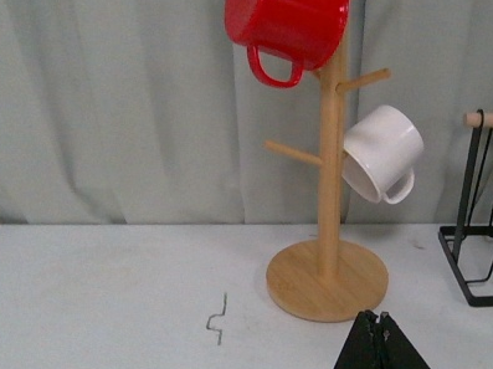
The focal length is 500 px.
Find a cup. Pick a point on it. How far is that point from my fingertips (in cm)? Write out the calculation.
Where the fingertips would meet: pixel (362, 316), depth ≈ 10.2 cm
Cup: pixel (287, 8), depth ≈ 33.8 cm
Ahead = object depth - fingertip depth = 33.8 - 10.2 = 23.6 cm
Right of the fingertips ≈ -3.1 cm
Down from the fingertips ≈ -16.0 cm
Distance = sqrt(ahead^2 + right^2 + down^2) = sqrt(23.6^2 + (-3.1)^2 + (-16.0)^2) = 28.7 cm
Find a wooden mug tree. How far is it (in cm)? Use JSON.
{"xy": [325, 278], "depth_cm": 51.0}
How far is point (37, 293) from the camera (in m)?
0.507
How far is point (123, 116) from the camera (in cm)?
50.6
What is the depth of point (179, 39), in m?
0.473
